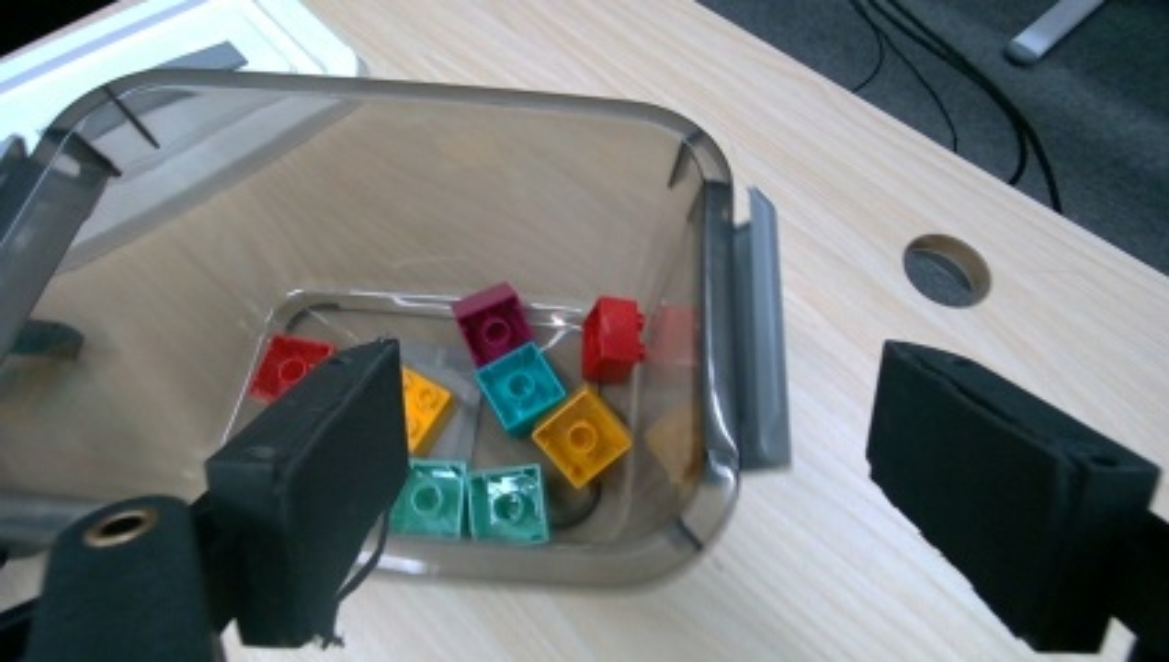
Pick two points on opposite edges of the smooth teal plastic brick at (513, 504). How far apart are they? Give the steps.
True size ≈ 3.2 cm
Opposite edges: (468, 507), (543, 503)
Size in pixels = √((543 − 468)² + (507 − 503)²) = 75 px
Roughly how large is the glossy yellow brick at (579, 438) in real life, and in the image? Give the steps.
True size ≈ 3.4 cm
Opposite edges: (552, 462), (611, 412)
Size in pixels = √((611 − 552)² + (462 − 412)²) = 77 px
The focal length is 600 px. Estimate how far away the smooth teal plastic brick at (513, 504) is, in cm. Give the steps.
Depth = focal length × true size ÷ size in pixels = 600 × 3.2 ÷ 75 = 25.6 cm
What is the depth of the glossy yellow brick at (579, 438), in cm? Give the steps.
Depth = focal length × true size ÷ size in pixels = 600 × 3.4 ÷ 77 = 26.5 cm
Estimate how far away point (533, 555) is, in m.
0.149
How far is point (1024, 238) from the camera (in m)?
0.357
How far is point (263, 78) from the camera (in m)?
0.220
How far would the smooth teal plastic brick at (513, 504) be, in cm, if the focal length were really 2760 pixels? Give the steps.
Depth = focal length × true size ÷ size in pixels = 2760 × 3.2 ÷ 75 = 117.8 cm
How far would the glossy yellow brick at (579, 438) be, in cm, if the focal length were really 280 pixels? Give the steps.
Depth = focal length × true size ÷ size in pixels = 280 × 3.4 ÷ 77 = 12.4 cm
